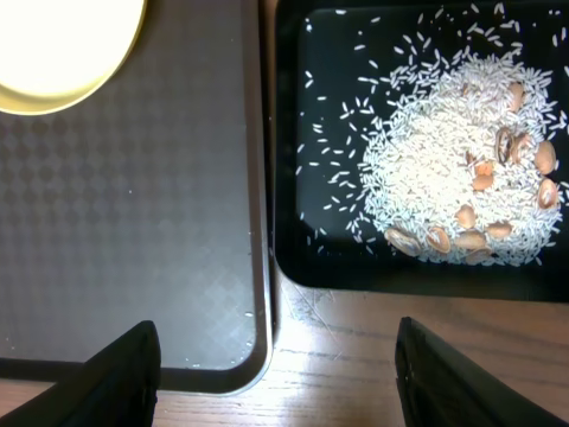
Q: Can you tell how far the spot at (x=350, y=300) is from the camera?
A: Roughly 28.9 cm
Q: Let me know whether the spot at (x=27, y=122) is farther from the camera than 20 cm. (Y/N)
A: Y
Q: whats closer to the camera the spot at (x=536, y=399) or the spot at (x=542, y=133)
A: The spot at (x=542, y=133)
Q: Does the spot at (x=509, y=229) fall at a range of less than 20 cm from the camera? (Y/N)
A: N
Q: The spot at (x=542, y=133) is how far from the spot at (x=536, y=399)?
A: Roughly 19.3 cm
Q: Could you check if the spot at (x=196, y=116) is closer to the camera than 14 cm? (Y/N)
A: N
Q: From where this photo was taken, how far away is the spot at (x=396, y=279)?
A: Roughly 26.3 cm
